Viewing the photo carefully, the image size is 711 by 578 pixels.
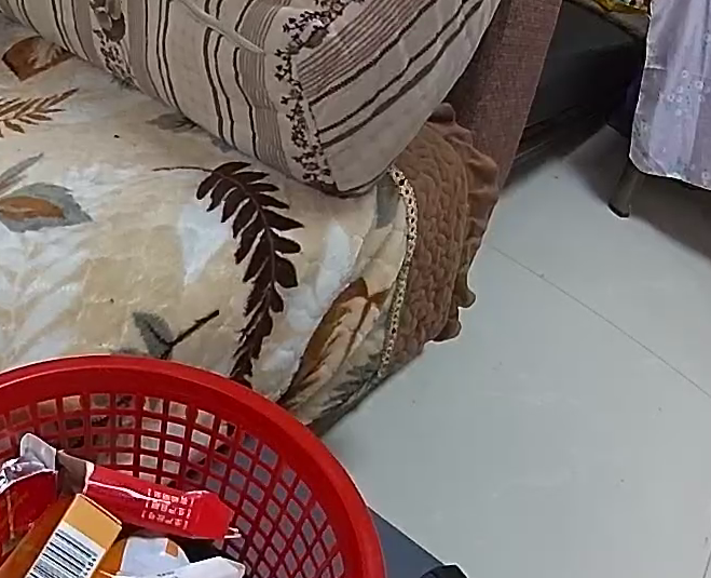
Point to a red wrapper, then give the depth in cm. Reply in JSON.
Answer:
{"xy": [161, 501], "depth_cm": 27.5}

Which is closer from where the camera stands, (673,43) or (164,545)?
(164,545)

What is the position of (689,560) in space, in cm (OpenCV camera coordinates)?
(52.7, 36.5, 84.4)

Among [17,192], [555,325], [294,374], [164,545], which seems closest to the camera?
[164,545]

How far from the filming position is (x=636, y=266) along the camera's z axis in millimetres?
1506

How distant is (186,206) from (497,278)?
0.943m

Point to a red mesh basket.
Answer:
(324, 501)

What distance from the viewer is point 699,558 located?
33.52 inches

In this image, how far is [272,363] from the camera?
444mm

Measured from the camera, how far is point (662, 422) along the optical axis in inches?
42.15

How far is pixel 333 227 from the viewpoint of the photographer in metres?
0.469

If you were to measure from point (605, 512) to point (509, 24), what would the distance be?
0.654 m

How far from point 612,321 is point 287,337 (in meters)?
1.010

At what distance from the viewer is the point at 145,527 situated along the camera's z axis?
274 millimetres

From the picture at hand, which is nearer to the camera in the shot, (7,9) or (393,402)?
(7,9)

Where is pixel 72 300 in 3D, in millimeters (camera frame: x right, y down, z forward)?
(-150, 4, 332)

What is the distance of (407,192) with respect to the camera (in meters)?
0.543

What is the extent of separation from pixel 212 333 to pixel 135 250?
6.8 centimetres

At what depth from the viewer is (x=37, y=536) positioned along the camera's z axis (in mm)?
247
